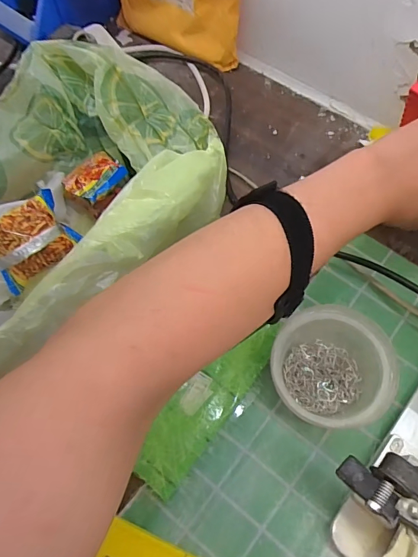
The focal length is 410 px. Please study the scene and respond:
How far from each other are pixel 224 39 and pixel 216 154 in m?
0.247

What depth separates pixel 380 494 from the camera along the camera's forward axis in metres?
0.211

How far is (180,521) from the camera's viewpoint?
31.9 cm

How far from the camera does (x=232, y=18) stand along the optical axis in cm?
49.5

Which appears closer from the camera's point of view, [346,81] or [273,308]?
[273,308]

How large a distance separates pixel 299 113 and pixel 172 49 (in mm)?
197

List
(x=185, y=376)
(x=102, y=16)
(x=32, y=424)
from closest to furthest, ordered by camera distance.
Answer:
1. (x=32, y=424)
2. (x=185, y=376)
3. (x=102, y=16)

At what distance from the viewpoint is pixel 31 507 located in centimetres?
14.7

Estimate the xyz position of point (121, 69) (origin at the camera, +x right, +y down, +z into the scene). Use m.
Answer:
(-0.075, -0.181, 0.365)

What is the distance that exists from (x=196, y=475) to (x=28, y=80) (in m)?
0.368

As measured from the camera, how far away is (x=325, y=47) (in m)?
0.467

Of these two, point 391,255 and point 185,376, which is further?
point 391,255

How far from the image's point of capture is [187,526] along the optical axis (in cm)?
31.8

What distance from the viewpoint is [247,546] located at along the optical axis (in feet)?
1.017

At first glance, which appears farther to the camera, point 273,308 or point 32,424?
point 273,308

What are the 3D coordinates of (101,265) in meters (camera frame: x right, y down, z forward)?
(-0.080, -0.009, 0.312)

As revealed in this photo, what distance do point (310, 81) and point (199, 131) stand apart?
0.235 meters

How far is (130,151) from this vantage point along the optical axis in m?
0.374

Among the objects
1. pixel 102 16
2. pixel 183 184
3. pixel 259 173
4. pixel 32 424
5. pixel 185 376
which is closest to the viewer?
pixel 32 424

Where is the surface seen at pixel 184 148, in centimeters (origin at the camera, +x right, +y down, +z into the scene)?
(-2.1, -11.5, 36.5)

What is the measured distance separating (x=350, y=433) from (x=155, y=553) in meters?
0.184

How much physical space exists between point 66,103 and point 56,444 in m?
0.314

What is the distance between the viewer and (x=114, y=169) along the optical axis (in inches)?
13.59
